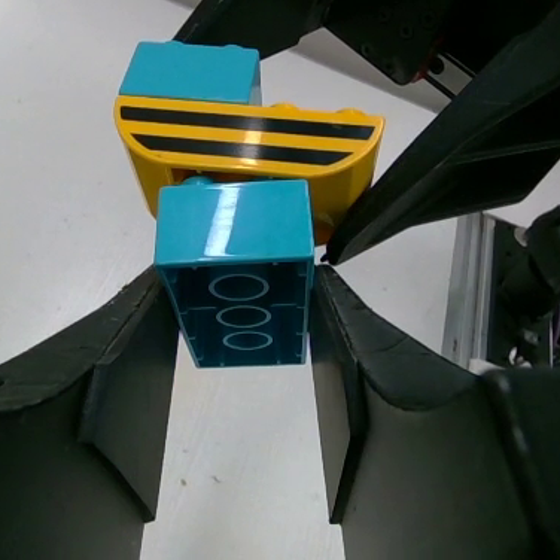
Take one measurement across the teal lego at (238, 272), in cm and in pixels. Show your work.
True size ≈ 3.2 cm
Edge pixels: (158, 272), (312, 272)
Size in pixels = 312 − 158 = 154 px
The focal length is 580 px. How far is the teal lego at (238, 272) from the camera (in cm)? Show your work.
Distance from the camera = focal length × true size / size in pixels = 580 × 3.2 / 154 = 12.1 cm
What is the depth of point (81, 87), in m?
0.678
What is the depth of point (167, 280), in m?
0.120
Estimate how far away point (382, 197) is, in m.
0.138
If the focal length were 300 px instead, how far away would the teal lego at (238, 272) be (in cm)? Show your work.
Distance from the camera = focal length × true size / size in pixels = 300 × 3.2 / 154 = 6.2 cm
